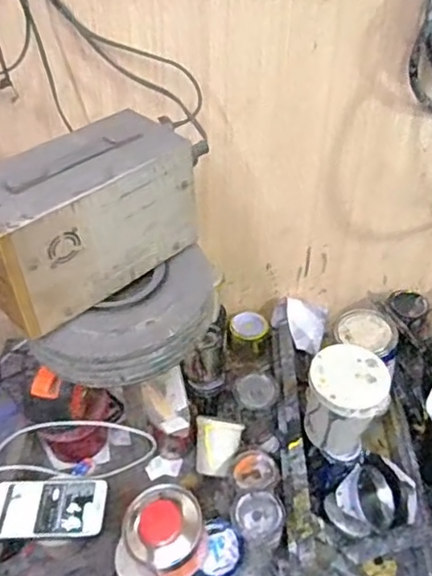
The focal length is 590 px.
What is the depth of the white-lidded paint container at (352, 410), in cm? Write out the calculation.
Opposite edges: (347, 344), (347, 462)
Real size ≈ 17.7 cm
Size in the image = 462 - 344 = 118 px
Distance = focal length * real size / size in the image = 590 * 17.7 / 118 = 88.5 cm
